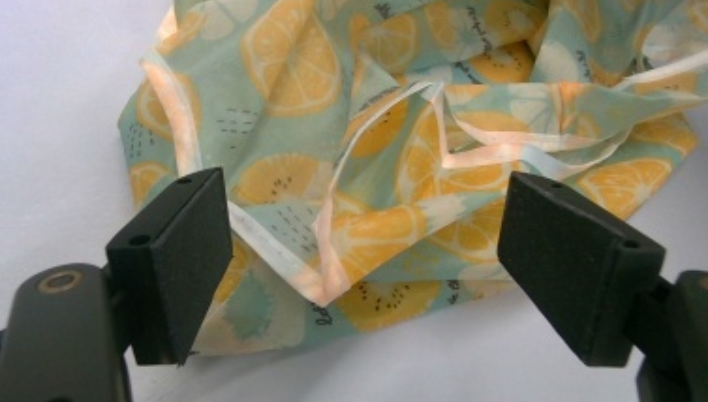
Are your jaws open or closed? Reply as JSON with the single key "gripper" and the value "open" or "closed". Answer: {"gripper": "open"}
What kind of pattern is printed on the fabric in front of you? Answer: Fruit slices
Can you measure the lemon-print cloth at (427,123) to the spot at (231,401), in centimetres? Return JSON. Answer: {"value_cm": 11.5}
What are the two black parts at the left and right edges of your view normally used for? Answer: Grasping and holding objects
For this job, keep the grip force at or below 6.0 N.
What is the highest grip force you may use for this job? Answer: The highest grip force I may use is 6.0 N.
